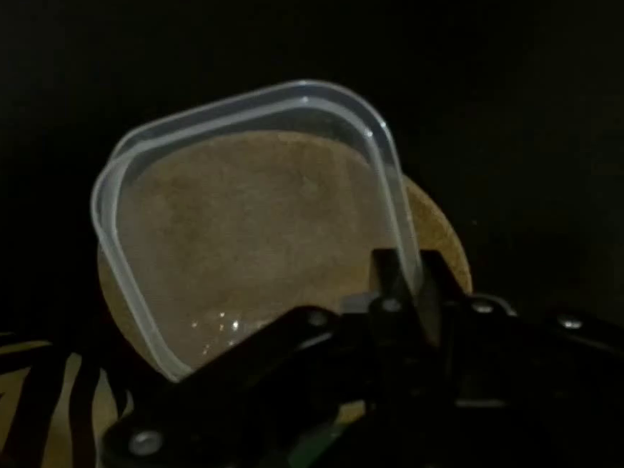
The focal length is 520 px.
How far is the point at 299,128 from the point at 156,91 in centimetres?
6.0

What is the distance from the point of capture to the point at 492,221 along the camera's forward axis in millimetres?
224

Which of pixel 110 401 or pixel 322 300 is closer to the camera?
pixel 322 300

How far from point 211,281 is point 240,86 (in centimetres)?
8.9

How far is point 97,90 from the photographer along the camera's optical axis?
212 mm

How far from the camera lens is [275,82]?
7.93 inches

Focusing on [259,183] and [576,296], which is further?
[576,296]

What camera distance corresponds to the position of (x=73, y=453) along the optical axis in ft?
0.741

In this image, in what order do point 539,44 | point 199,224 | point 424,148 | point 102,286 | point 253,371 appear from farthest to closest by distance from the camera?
point 102,286 → point 199,224 → point 424,148 → point 539,44 → point 253,371

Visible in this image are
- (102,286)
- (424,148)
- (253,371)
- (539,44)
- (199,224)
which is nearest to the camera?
(253,371)

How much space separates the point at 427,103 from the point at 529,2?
0.152ft

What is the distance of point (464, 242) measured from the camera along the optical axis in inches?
9.12

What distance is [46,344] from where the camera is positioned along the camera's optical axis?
0.986ft

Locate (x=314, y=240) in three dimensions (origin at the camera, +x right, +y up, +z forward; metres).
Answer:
(0.001, -0.003, 0.226)

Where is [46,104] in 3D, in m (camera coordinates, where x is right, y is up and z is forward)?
(-0.111, 0.054, 0.219)

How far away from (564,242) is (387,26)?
4.69 inches

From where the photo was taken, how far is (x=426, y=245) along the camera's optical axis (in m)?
0.225

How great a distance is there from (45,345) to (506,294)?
0.250 m

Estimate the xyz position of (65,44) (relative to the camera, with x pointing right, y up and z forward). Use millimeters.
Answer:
(-96, 74, 203)

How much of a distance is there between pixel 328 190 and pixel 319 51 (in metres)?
0.054

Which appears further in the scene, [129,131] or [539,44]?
[129,131]

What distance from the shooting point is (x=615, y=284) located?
0.234 metres

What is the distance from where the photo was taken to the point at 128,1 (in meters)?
0.191
